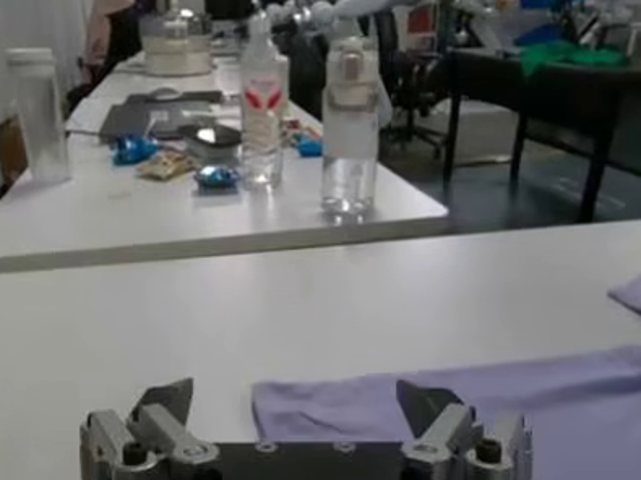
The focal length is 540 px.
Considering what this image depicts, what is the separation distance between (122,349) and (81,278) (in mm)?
140

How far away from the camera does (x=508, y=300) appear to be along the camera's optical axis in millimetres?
498

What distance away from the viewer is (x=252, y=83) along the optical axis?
75.8 cm

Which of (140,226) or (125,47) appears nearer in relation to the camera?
(140,226)

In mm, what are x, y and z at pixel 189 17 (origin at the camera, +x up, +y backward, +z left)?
(837, -2002, 499)

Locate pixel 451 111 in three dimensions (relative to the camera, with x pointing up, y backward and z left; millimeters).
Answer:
(754, -3288, -759)

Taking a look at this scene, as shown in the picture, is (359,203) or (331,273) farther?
(359,203)

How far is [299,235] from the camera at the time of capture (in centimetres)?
63.8

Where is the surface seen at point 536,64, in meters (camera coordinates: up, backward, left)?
(0.784, -2.544, -0.954)

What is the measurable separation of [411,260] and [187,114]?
2.535 feet

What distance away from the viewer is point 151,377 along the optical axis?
373mm

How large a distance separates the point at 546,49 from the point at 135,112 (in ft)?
7.576

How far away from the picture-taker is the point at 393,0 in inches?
75.96

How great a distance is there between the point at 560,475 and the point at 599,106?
7.570 ft

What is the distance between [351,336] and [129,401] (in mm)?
180

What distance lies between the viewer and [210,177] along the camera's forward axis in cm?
76.6

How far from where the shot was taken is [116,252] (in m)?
0.586

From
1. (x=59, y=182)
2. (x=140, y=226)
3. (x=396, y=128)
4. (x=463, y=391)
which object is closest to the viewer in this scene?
(x=463, y=391)

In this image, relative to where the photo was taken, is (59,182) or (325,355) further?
(59,182)

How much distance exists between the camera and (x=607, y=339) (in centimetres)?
44.7

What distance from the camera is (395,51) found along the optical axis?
12.765 feet

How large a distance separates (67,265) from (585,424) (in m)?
0.512

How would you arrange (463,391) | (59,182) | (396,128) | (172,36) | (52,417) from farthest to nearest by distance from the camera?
(396,128) > (172,36) > (59,182) > (463,391) > (52,417)
